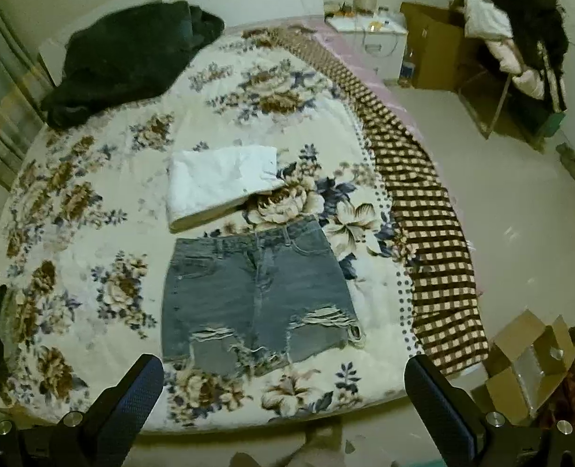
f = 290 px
(1) How far from the spot at pixel <282, 34> is the spot at pixel <270, 395> in inches? Say it as you would aloud.
Solution: sixty-seven inches
(2) what depth is the spot at pixel <508, 122> at
(Unit: inches) Say it as you would aloud.
Solution: sixty-nine inches
(3) distance camera the spot at pixel <270, 395>
(Unit: inches) Say it as you would aloud.
Solution: twenty-three inches
(4) Check: the spot at pixel <339, 277> nearer than 10 inches to camera? Yes or no?
Solution: no
(5) closer to camera: the spot at pixel <282, 34> or the spot at pixel <284, 265>?
Solution: the spot at pixel <284, 265>
(6) Depth ordering question: the spot at pixel <145, 70> in front of the spot at pixel <301, 397> relative to the camera? Yes or no?
Solution: no
